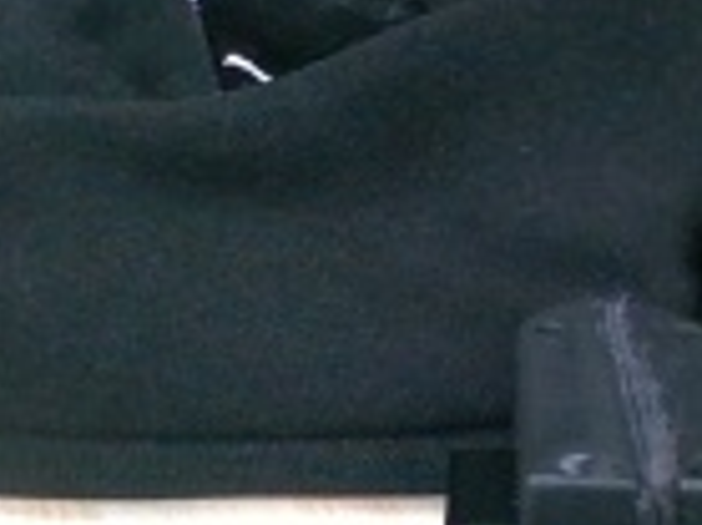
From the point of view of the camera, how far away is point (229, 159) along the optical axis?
12.8cm

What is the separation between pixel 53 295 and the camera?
0.120 meters

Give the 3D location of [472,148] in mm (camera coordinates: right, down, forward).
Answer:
(14, -13, 126)

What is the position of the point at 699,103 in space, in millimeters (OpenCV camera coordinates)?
(40, -18, 122)

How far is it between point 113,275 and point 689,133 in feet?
0.212

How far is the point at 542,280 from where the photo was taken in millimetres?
114

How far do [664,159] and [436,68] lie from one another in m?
0.029

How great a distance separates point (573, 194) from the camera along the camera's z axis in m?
0.118

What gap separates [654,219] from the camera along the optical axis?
11.4 cm

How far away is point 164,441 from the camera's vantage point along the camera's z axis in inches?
4.41

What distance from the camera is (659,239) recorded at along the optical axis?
0.112 m

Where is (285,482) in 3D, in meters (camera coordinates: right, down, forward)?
(-0.006, 0.021, 0.108)

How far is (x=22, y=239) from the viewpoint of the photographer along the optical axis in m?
0.126

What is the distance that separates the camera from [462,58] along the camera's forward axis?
0.129 meters
